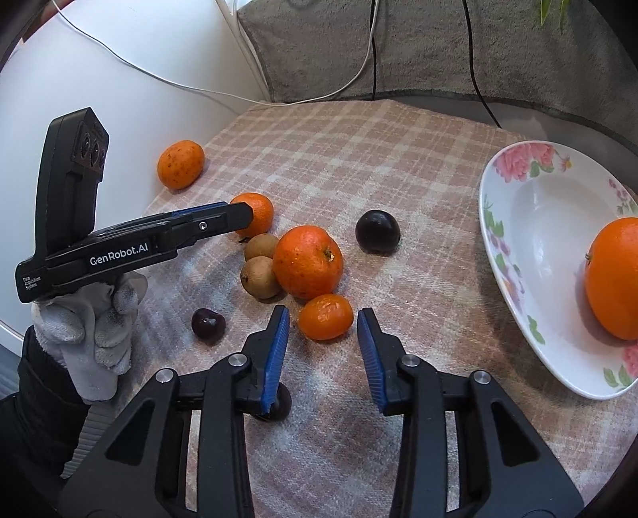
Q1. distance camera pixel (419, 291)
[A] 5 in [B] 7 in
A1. A

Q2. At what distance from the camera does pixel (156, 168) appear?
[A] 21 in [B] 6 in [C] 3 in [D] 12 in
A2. D

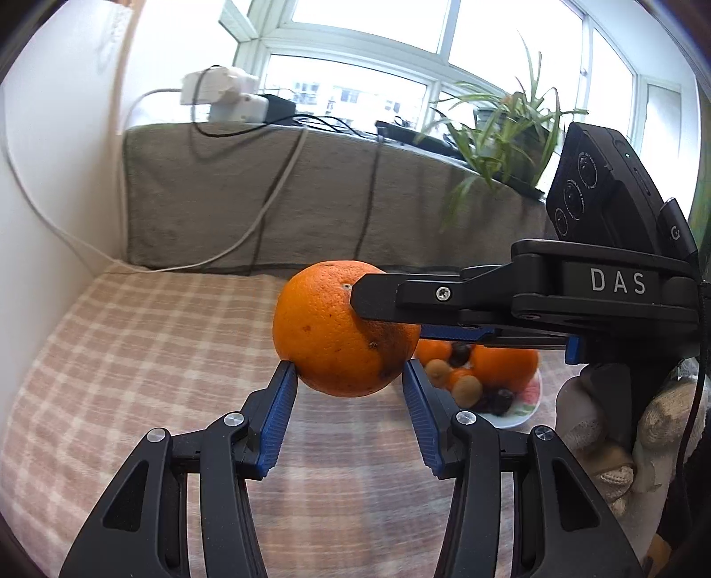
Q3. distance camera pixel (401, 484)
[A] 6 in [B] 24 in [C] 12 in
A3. A

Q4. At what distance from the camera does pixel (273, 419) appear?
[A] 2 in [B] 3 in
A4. B

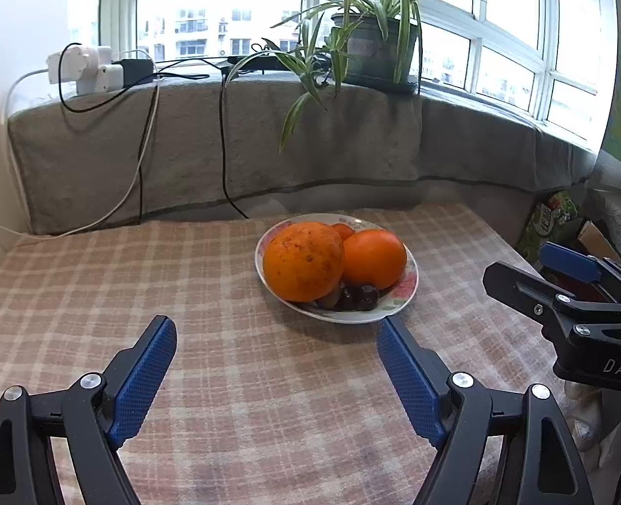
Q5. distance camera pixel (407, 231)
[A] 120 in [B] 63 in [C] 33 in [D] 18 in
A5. D

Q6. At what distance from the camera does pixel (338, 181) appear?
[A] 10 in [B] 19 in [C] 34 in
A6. B

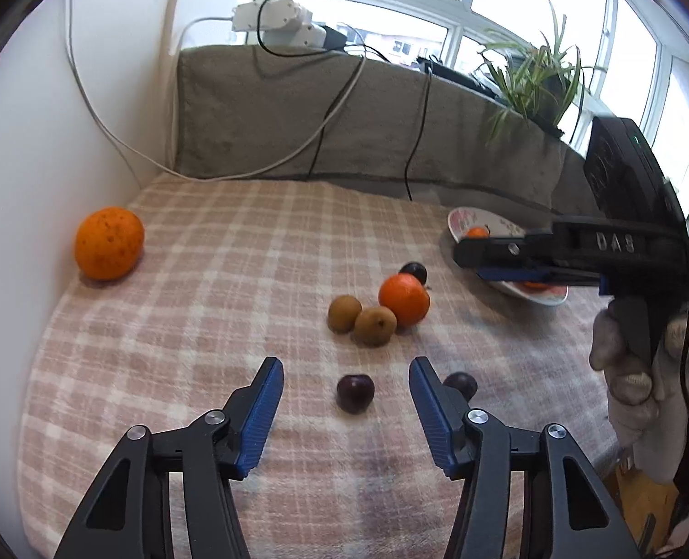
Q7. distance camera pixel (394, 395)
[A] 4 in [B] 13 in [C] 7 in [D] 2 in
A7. C

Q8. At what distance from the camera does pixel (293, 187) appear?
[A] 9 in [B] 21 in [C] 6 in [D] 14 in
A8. D

